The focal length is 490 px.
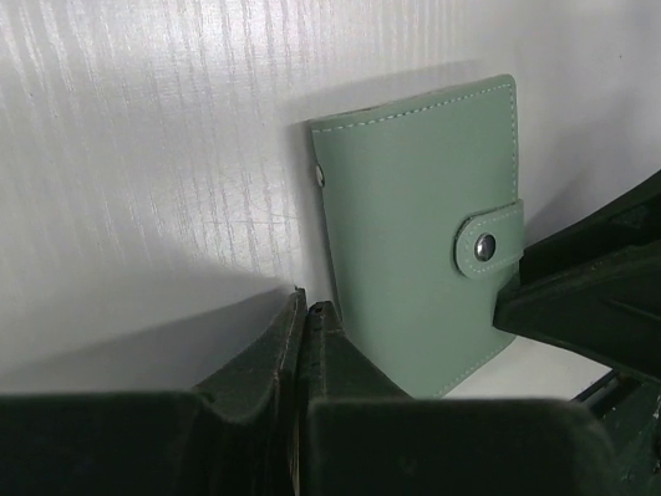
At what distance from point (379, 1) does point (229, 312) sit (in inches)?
4.03

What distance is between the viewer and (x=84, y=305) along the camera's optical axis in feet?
0.39

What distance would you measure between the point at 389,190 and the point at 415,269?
2.8 centimetres

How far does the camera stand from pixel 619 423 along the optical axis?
1.047ft

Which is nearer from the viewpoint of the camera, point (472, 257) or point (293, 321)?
point (293, 321)

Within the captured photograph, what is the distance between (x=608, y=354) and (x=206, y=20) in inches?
6.69

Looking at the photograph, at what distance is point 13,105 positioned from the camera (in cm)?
10.1

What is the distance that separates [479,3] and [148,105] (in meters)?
0.12

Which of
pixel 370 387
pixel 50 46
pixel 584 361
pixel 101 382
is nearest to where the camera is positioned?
pixel 370 387

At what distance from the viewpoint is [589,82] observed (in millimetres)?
215

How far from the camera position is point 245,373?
0.290 ft

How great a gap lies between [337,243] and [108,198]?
0.206 ft

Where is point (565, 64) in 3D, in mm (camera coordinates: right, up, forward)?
(99, 78, 203)

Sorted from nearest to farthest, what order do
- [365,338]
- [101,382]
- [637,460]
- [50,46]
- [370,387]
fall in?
[370,387] → [50,46] → [101,382] → [365,338] → [637,460]

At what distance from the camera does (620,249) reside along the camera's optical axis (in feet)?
0.59

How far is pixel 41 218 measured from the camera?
109 millimetres

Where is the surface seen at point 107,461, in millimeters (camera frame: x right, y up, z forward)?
(-14, -14, 31)

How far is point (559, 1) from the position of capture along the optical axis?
19.3cm

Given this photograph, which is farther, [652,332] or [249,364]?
[652,332]

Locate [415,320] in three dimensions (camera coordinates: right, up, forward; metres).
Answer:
(0.027, -0.023, 0.158)

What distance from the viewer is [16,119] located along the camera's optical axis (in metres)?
0.10

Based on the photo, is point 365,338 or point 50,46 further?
point 365,338
